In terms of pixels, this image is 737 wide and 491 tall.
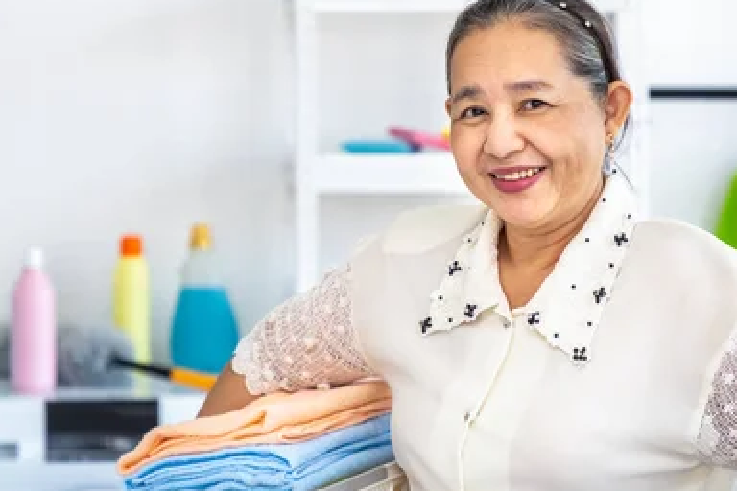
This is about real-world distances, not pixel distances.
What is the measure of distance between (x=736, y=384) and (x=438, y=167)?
1626 millimetres

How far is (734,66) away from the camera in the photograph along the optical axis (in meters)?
3.43

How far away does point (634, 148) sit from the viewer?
316cm

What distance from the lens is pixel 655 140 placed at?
342 centimetres

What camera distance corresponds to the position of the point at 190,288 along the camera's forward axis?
126 inches

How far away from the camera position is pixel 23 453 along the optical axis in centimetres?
294

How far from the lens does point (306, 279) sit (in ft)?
10.3

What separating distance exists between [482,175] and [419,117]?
1.75m

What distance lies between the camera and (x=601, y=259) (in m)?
1.63

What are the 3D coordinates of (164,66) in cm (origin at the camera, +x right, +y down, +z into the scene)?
(-42, -37, 335)

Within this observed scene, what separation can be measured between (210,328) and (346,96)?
0.57m

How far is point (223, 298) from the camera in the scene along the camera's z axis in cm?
320

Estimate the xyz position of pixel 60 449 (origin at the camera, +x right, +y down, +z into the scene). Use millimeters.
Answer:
(-559, 371, 2941)

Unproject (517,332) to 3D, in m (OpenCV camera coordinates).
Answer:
(0.15, 0.09, 1.63)

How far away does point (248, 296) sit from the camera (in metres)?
3.38

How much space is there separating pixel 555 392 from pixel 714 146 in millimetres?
1971

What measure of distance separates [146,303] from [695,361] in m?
1.86

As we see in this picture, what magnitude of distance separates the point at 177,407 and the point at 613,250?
1458 millimetres

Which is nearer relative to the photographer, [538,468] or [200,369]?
[538,468]

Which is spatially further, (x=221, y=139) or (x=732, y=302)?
(x=221, y=139)

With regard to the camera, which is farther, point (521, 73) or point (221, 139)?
point (221, 139)
